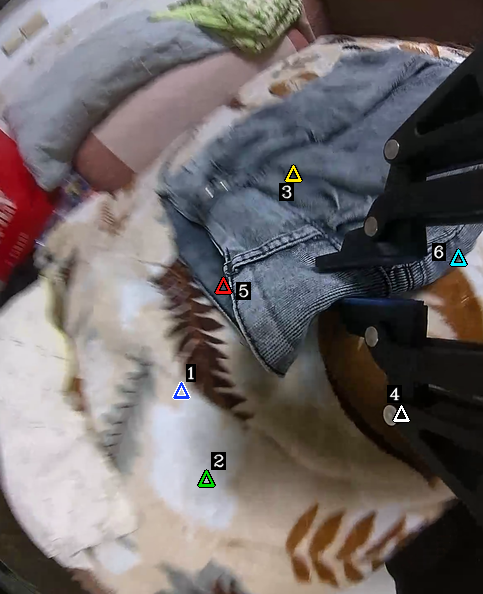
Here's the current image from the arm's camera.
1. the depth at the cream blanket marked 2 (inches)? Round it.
Approximately 5 inches.
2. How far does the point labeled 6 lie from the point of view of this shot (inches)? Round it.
Approximately 5 inches.
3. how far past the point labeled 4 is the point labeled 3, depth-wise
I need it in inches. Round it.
Approximately 5 inches.
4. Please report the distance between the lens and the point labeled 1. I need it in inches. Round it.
Approximately 7 inches.
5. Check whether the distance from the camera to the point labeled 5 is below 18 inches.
Yes.
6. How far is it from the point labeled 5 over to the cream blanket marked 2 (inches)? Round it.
Approximately 6 inches.
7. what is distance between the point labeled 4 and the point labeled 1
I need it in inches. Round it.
Approximately 6 inches.
